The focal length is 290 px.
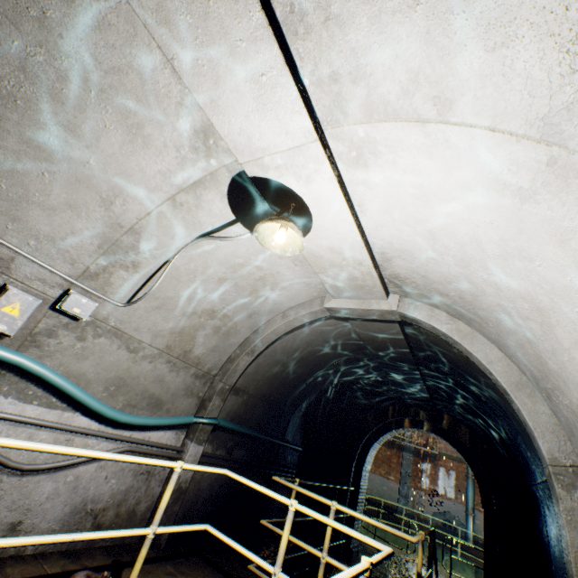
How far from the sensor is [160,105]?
2.40m

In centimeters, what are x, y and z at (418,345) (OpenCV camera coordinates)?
(231, 101, 516)

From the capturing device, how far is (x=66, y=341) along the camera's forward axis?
307 cm

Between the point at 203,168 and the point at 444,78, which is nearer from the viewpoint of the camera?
the point at 444,78

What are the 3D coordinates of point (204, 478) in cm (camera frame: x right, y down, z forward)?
(-138, 310, 473)

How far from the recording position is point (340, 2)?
1515mm

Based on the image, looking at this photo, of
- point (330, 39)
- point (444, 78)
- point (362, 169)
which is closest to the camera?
point (444, 78)

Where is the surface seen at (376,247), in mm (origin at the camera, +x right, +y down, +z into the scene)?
(979, -472, 3248)

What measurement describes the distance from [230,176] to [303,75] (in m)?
1.22

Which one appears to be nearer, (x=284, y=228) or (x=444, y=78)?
(x=444, y=78)

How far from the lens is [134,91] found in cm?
232

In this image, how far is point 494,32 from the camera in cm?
115

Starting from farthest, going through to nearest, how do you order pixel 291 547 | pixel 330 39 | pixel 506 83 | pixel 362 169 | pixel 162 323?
1. pixel 291 547
2. pixel 162 323
3. pixel 362 169
4. pixel 330 39
5. pixel 506 83

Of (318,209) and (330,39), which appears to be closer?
(330,39)

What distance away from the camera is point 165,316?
3.83 m

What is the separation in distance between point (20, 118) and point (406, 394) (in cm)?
893

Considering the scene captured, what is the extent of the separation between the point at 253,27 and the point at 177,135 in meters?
1.19

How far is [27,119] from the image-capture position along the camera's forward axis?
2.30 m

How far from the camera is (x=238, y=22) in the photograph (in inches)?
67.9

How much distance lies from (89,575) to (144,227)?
3.27 meters

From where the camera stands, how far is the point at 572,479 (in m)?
2.37

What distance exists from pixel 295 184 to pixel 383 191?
79 centimetres

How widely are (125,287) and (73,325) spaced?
640mm
